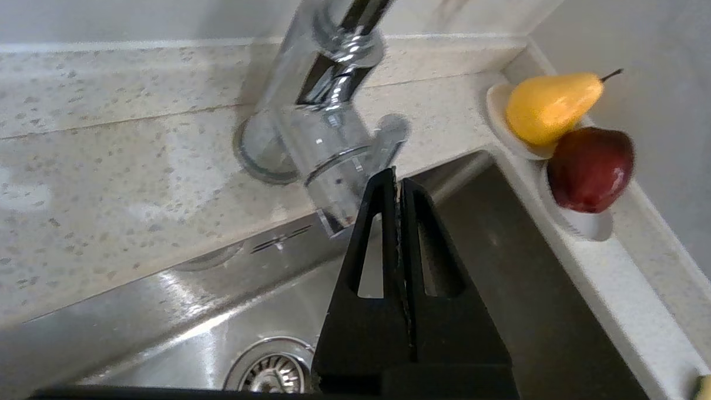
Between the chrome tap at pixel x=332, y=119 and the surface at x=201, y=355, the distance is 0.29 m.
Comparing the surface at x=564, y=58 with the chrome tap at pixel x=332, y=119, the nearer to the camera is the chrome tap at pixel x=332, y=119.
Relative to the camera, the surface at x=509, y=291 is deeper than the surface at x=201, y=355 by 0.07 m.
The depth of the surface at x=483, y=44 is 0.42 m.
The distance from the camera to the surface at x=333, y=204 is 0.20 m.
